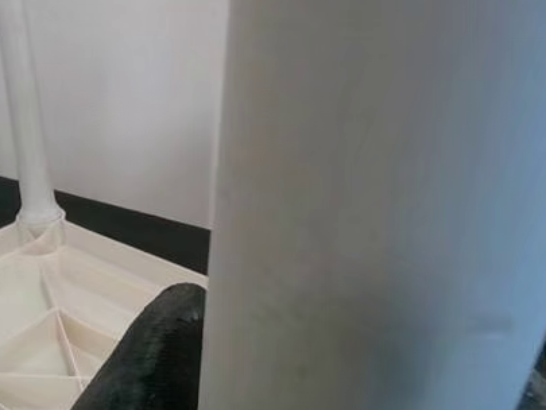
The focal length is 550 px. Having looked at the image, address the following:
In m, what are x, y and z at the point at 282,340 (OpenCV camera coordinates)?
(0.001, 0.015, 0.060)

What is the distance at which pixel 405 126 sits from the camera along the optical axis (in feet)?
0.167

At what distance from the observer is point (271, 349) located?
0.060 metres

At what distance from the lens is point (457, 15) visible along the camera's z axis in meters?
0.047

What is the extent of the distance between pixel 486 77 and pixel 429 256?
1.7cm

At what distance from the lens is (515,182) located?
0.052 metres

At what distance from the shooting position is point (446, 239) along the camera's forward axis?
53 mm

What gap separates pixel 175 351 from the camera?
0.226 ft

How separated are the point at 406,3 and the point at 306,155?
0.054 ft

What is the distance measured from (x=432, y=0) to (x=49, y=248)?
0.581 m

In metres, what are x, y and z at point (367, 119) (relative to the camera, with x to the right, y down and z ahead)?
(0.009, -0.008, 0.052)

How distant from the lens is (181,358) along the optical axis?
0.069 m

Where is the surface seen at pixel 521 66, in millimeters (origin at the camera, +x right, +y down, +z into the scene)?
(21, -12, 48)

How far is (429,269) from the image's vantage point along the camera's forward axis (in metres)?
0.054

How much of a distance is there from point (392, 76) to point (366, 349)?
0.027m

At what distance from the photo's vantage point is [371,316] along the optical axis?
2.19 inches

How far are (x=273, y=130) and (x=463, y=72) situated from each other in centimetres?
1.9
